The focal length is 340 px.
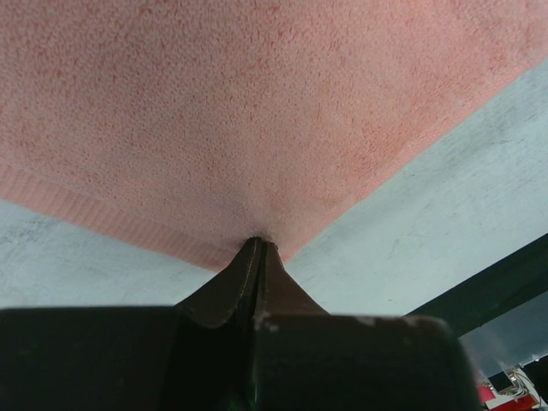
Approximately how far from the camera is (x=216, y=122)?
0.103m

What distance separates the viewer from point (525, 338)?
46.8 cm

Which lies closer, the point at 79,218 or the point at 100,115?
the point at 100,115

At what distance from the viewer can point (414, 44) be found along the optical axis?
102 mm

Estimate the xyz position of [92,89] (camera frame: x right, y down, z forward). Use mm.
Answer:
(-47, -31, 87)

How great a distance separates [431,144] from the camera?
13.7 centimetres

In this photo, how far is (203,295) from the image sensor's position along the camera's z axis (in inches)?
3.34

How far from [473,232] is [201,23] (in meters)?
0.193

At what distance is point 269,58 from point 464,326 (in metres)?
0.354

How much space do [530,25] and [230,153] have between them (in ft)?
0.349

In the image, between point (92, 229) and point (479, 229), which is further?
point (479, 229)

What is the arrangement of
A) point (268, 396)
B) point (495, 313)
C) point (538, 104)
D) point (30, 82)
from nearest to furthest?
point (268, 396), point (30, 82), point (538, 104), point (495, 313)

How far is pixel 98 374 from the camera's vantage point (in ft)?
0.098

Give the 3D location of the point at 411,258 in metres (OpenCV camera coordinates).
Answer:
(0.084, 0.030, 0.203)

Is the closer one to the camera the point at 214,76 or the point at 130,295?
the point at 214,76

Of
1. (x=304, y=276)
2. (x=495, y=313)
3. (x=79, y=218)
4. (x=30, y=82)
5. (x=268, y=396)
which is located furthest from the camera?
(x=495, y=313)

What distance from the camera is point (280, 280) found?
0.096 metres

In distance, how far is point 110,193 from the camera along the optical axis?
111 millimetres

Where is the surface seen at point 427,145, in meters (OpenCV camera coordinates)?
(0.063, -0.026, 0.136)

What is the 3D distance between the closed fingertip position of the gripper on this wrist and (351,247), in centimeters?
5.4

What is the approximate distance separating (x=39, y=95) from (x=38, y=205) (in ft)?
0.128

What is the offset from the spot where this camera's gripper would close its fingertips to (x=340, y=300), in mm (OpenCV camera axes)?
(49, 41, 68)

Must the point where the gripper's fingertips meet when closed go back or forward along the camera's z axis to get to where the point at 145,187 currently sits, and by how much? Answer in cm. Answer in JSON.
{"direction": "back", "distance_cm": 3.7}

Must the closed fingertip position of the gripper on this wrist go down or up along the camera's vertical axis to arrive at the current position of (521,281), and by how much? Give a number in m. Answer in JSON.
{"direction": "down", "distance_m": 0.046}

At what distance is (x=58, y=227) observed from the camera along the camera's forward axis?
0.116m

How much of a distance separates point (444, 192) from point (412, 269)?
0.225ft

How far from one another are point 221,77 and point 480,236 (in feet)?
0.631
